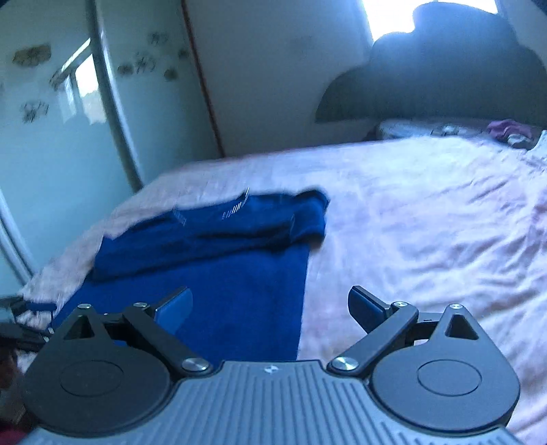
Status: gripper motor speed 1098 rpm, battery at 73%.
Operator: checking depth order, the dark headboard at (444, 86) or the sweater at (222, 274) nearer the camera?
Robot: The sweater is closest.
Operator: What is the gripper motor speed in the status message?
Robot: 1098 rpm
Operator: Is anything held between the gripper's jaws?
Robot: No, the jaws are open and nothing is held between them.
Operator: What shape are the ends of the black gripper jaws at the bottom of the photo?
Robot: The ends of the gripper jaws are rounded.
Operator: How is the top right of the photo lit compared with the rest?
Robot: There is a very bright, washed-out patch at the top right, while the rest is more evenly lit.
